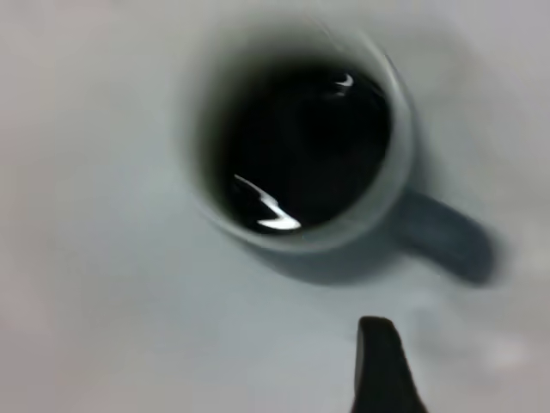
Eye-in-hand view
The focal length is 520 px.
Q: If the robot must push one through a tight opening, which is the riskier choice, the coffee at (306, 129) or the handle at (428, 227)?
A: the coffee
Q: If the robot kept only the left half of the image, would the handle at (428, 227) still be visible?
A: no
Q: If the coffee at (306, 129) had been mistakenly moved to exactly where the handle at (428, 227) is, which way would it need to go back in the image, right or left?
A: left
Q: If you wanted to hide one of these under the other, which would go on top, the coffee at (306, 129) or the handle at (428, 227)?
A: the coffee
